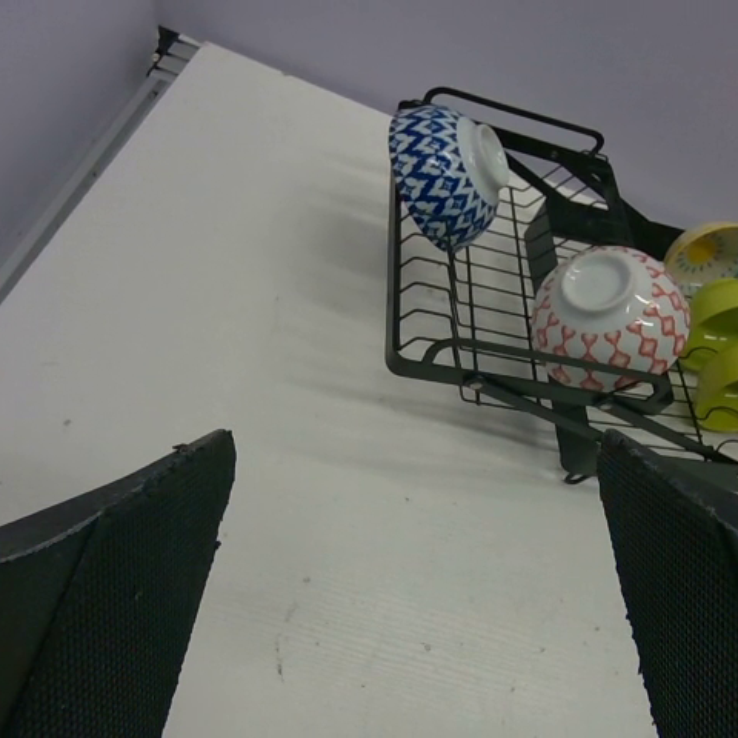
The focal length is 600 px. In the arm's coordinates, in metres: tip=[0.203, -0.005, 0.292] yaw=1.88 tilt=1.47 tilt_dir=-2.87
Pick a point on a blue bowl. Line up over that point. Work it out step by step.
Blue bowl: pixel (448, 160)
Going straight down, the gripper lands at: (276, 668)
Error right in the image: about 0.054 m
Error up in the image: about 0.301 m
Image right, in the arm's axes = (cos(yaw), sin(yaw)) = (cos(1.88), sin(1.88)) = (-0.304, 0.953)
Image up, in the arm's axes = (-sin(yaw), cos(yaw)) = (-0.953, -0.304)
Move = error right * image right + error up * image up = 0.054 * (-0.304, 0.953) + 0.301 * (-0.953, -0.304) = (-0.303, -0.040) m
Goal = tip + move = (0.203, -0.005) + (-0.303, -0.040) = (-0.100, -0.045) m
Length of the move = sqrt((-0.303)^2 + (-0.040)^2) = 0.306 m
Lined up before the move (within 0.02 m)? 0.306 >= 0.02, so no
